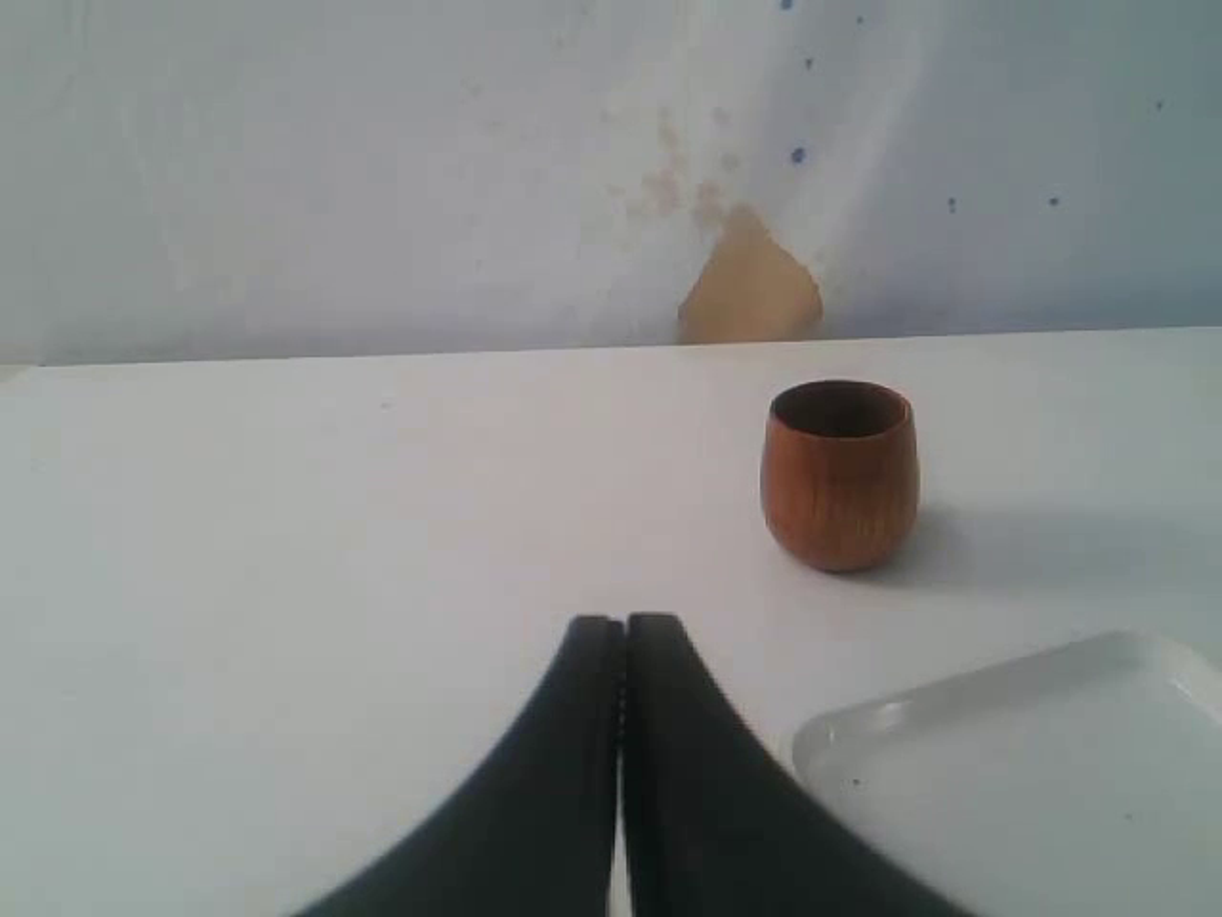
grip width for the brown wooden cup located at (837, 472) - 7.0 cm
depth at the brown wooden cup located at (837, 472) - 41.4 cm
